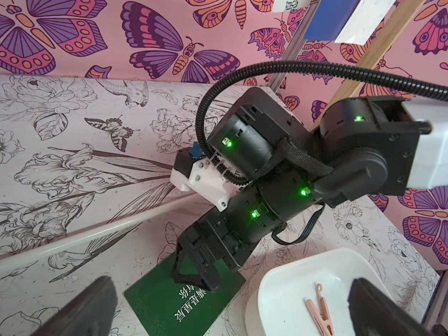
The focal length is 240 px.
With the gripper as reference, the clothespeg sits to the right.
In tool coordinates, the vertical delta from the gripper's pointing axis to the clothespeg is 11 inches down.
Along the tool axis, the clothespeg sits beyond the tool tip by 6 inches.
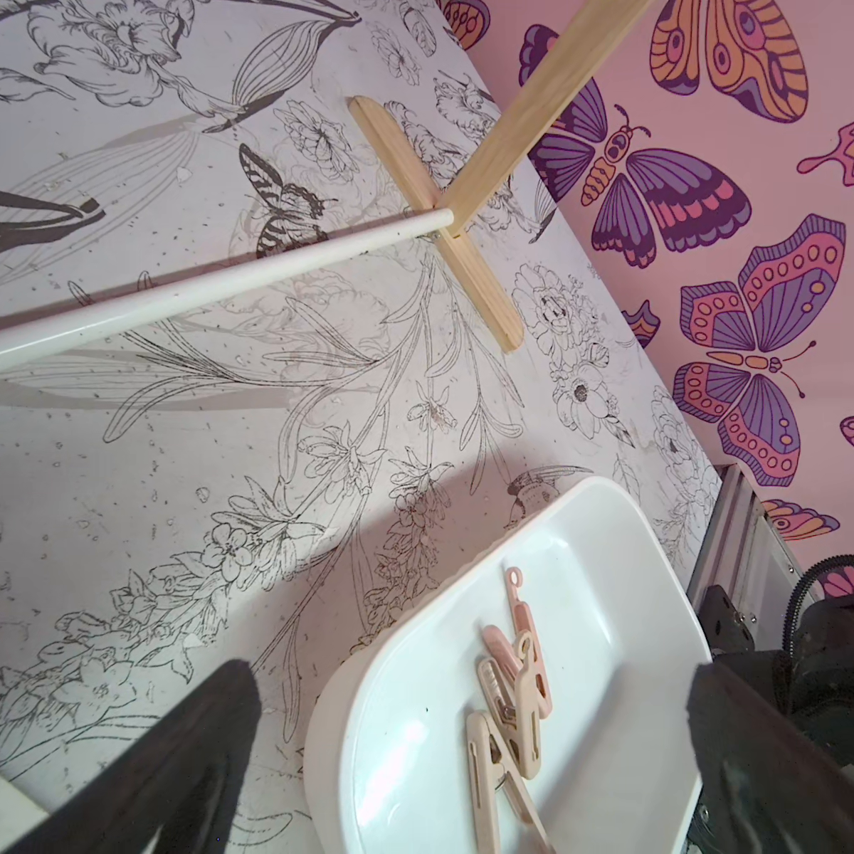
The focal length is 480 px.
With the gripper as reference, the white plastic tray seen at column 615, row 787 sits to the right.
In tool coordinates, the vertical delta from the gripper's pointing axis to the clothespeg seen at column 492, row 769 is 7 inches down.
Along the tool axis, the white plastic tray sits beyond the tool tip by 4 inches.
